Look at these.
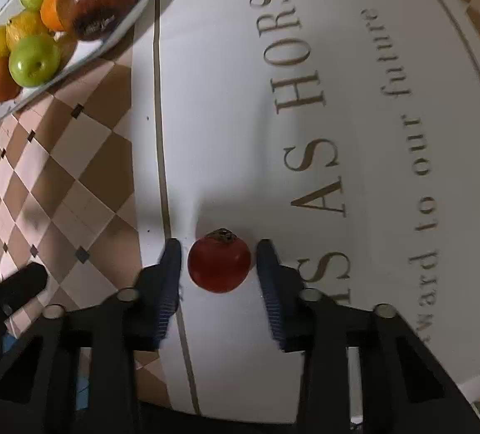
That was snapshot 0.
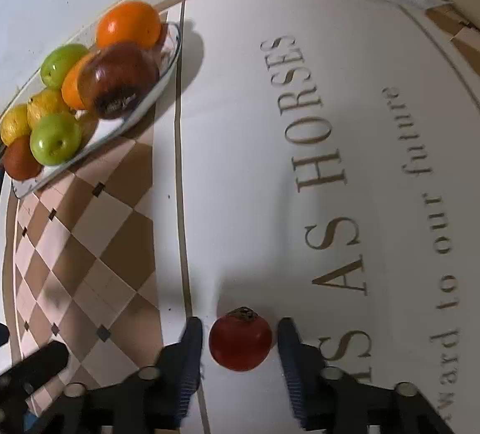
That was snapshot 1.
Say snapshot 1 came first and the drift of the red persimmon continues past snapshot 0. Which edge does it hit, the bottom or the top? the top
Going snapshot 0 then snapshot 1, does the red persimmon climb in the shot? no
